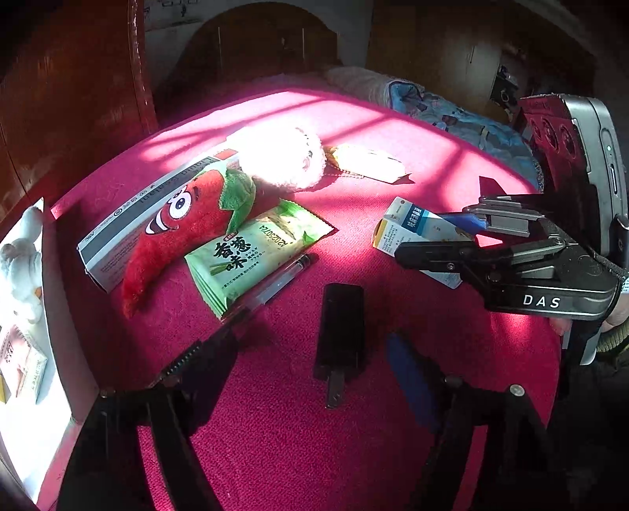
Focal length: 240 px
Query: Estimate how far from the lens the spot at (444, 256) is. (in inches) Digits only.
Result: 4.9
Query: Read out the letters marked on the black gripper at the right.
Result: DAS
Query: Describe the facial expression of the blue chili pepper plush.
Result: The chili pepper plush is actually red, and it has a toothy grin with wide eyes.
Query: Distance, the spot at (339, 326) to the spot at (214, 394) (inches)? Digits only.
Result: 2.5
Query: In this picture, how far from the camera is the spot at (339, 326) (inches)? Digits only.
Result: 4.3
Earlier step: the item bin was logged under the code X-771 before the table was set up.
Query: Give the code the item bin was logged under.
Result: X-771
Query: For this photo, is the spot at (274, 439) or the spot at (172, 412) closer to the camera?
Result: spot at (172, 412)
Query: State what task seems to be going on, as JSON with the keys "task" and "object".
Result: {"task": "grasping an item on the table with a gripper", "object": "small white and blue box"}
